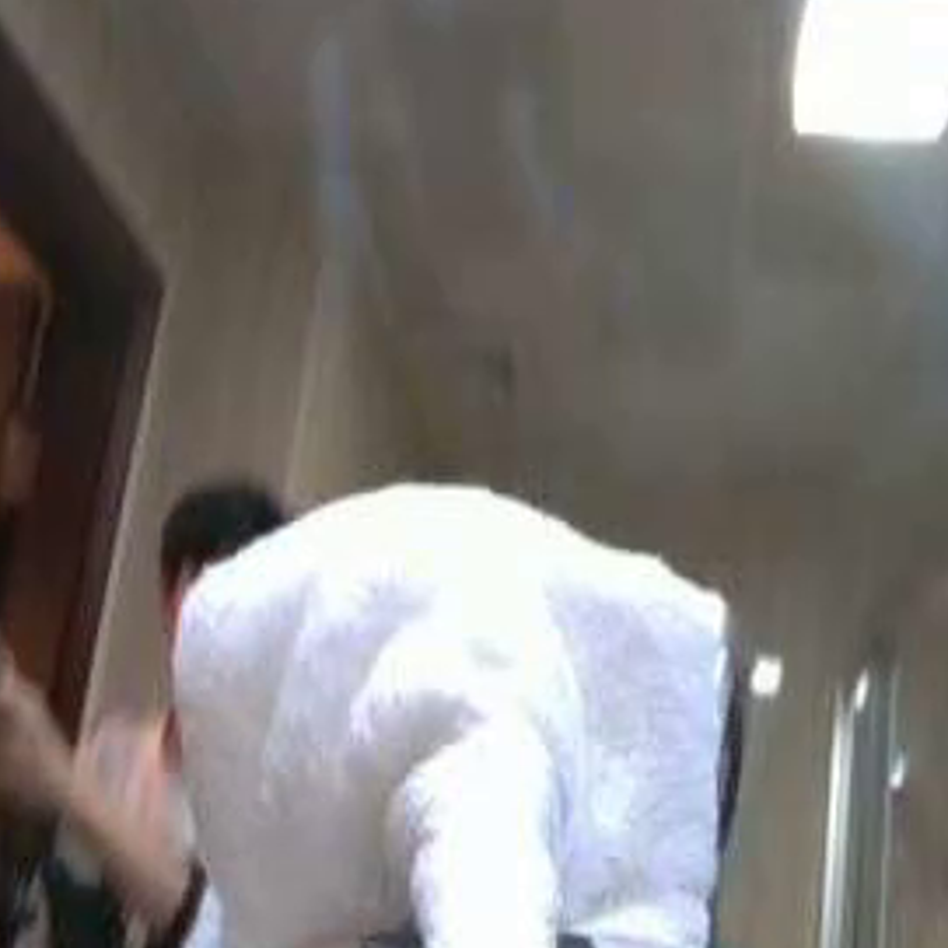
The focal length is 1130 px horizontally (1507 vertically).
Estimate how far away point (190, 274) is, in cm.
213.8
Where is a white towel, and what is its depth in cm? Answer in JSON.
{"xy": [449, 701], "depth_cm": 20.7}
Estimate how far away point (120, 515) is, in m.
1.999
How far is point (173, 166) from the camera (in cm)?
207.1
